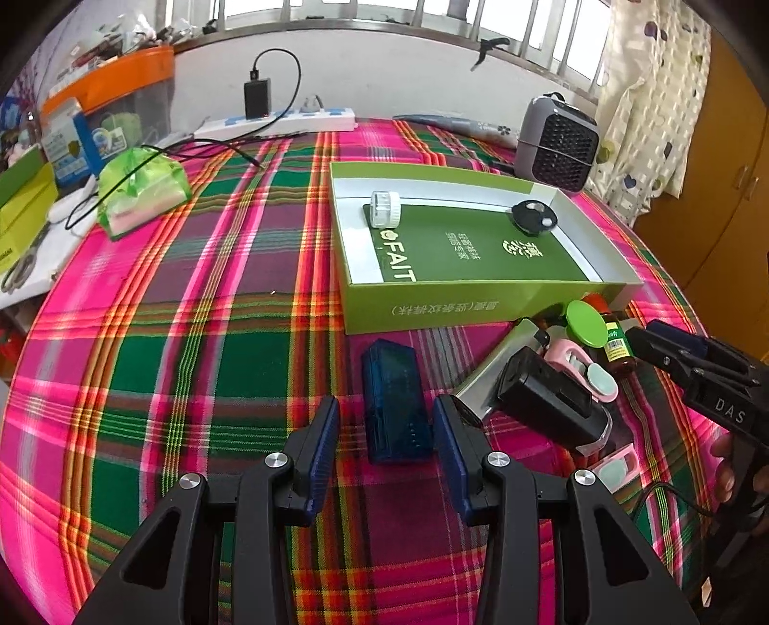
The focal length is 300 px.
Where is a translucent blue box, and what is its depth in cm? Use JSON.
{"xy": [394, 399], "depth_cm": 12.1}
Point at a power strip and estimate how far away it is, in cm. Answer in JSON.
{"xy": [284, 122], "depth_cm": 34.1}
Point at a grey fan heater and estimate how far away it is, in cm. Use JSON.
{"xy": [558, 142], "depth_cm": 26.7}
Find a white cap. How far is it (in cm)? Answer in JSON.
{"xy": [385, 207], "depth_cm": 19.2}
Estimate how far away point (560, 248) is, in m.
0.237
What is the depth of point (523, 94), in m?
0.512
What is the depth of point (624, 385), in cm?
15.2
